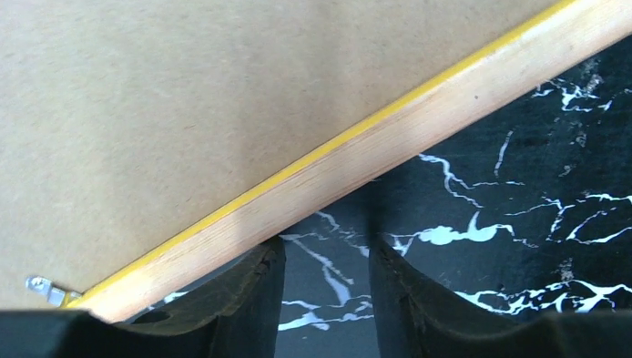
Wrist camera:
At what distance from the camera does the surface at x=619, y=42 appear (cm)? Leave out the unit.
11.5

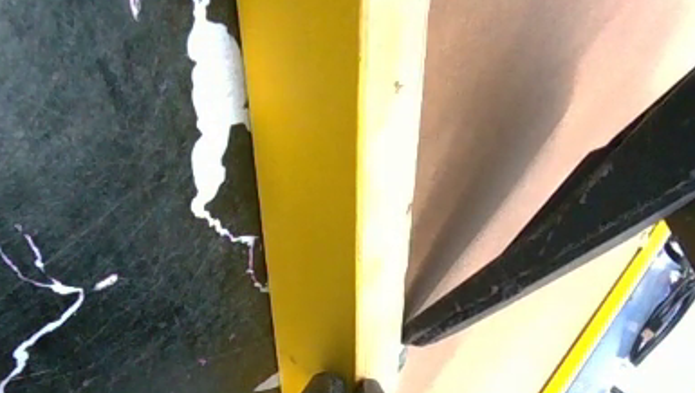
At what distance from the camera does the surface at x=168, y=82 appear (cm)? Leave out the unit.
9.8

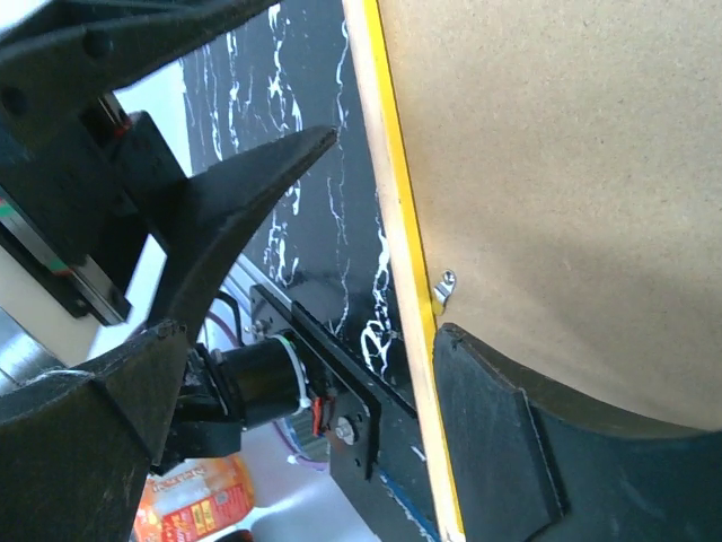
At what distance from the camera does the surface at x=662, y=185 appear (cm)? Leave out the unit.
13.2

